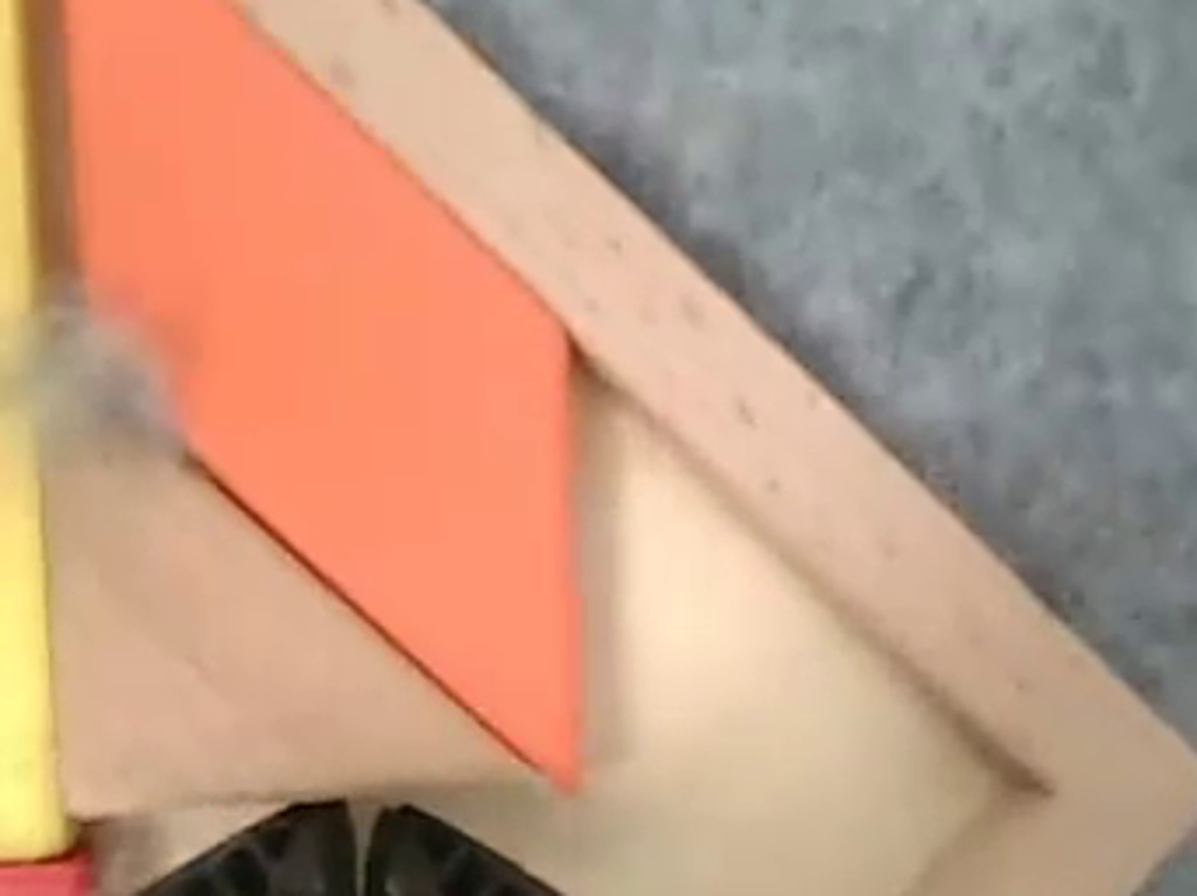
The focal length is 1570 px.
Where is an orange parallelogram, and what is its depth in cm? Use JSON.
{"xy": [316, 351], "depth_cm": 11.6}
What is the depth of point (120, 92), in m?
0.11
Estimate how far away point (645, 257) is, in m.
0.12
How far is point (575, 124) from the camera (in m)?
0.12
